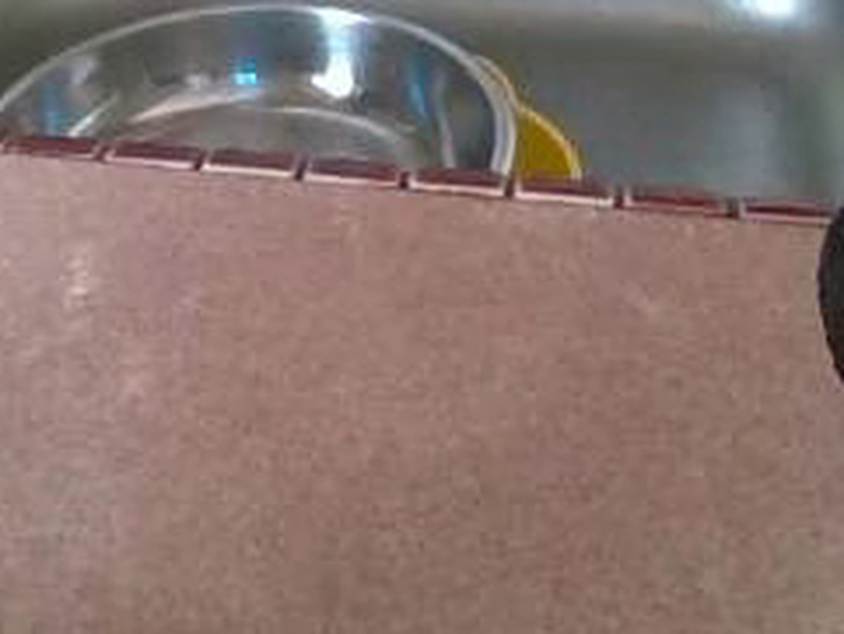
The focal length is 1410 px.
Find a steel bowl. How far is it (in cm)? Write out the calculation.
Pixel: (250, 78)
Edge pixels: (46, 60), (517, 107)
Span in the image = √((517 - 46)² + (107 - 60)²) = 473 px
True span ≈ 15.7 cm
Distance = focal length × true span / span in the image = 1410 × 15.7 / 473 = 46.8 cm
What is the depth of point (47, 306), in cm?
24.3
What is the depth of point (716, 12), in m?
0.571
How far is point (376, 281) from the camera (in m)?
0.243
